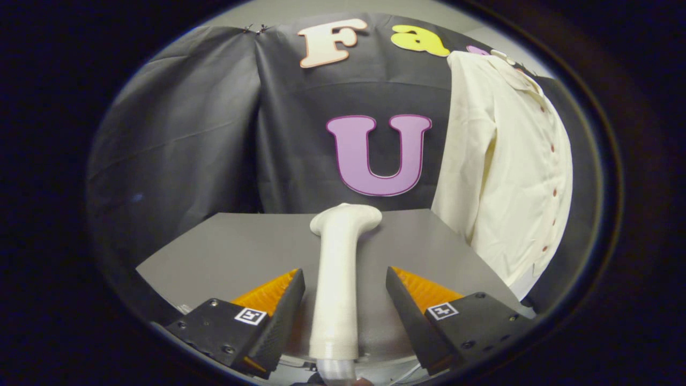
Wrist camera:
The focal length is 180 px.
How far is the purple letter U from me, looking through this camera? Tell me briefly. Depth: 19.9 inches.
